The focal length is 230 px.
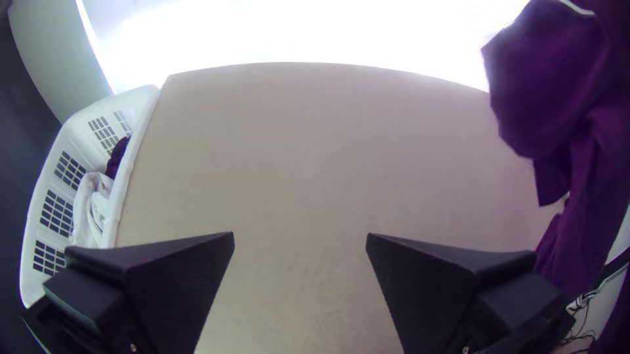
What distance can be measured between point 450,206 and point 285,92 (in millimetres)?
349

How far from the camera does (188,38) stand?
0.41 metres

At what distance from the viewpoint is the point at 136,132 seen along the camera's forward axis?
330 millimetres

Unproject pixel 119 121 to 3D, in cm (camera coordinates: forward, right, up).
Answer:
(44.9, -47.9, 16.1)

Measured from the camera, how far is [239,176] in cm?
30.7

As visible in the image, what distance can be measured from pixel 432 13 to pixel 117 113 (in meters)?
0.84

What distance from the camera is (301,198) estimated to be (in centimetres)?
29.4

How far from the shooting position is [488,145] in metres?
0.38

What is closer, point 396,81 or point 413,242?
point 413,242

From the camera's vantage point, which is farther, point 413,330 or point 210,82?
point 210,82

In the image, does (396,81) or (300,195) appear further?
(396,81)

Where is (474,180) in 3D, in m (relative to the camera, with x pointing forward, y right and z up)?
(0.324, 0.322, 0.002)

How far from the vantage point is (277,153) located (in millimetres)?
329

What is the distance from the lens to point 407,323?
0.07 m

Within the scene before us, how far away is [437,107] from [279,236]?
0.43m

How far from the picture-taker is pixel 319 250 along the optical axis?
10.25 inches

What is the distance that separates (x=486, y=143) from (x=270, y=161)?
18.69 inches
